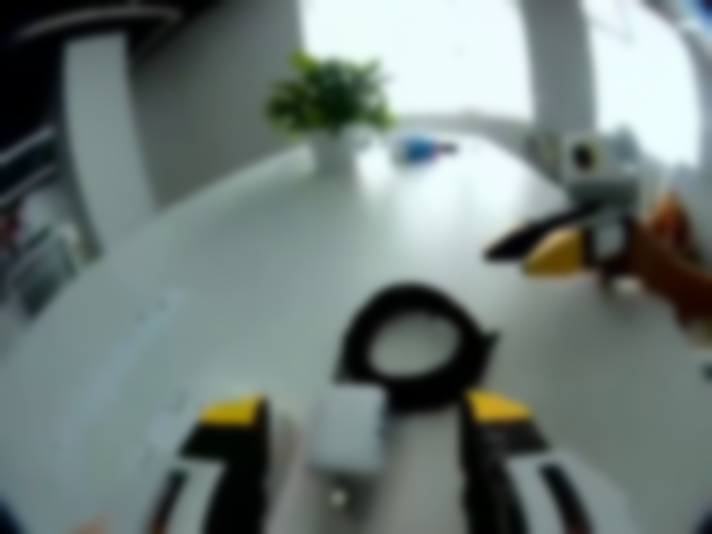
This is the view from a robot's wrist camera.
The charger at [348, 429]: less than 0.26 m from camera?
Yep
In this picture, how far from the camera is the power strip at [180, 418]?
Approx. 0.111 m
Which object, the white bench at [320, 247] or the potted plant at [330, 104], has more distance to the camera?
The potted plant
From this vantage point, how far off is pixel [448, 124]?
Approx. 1.646 m
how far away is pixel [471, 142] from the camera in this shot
Approx. 1.074 m
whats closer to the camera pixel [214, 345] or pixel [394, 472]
Pixel [394, 472]
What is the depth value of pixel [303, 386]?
Approx. 0.167 m
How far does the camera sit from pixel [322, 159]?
Approx. 0.723 m
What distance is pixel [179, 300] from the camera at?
Approx. 0.273 m
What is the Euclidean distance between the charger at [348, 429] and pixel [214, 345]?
Approx. 0.160 m
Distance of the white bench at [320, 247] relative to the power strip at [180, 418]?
Approx. 0.256 m
